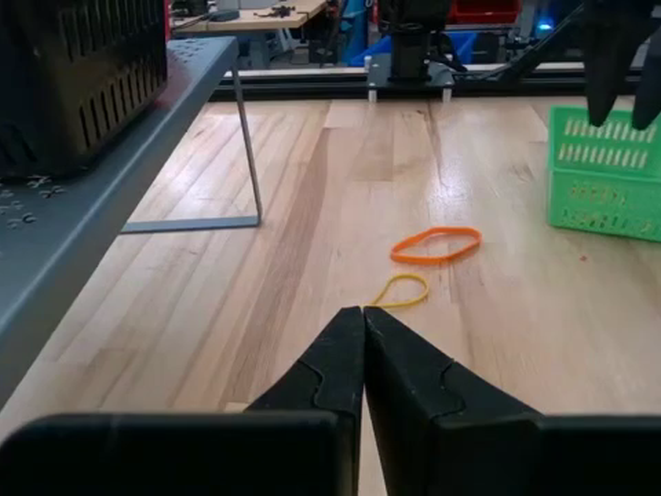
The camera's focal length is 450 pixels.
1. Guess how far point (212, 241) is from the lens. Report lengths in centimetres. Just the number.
38.6
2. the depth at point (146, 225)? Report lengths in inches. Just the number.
16.2
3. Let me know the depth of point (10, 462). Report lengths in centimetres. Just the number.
3.5
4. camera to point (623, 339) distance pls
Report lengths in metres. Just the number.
0.271
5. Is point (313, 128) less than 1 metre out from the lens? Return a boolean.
true
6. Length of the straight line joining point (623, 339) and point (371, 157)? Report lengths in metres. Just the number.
0.310
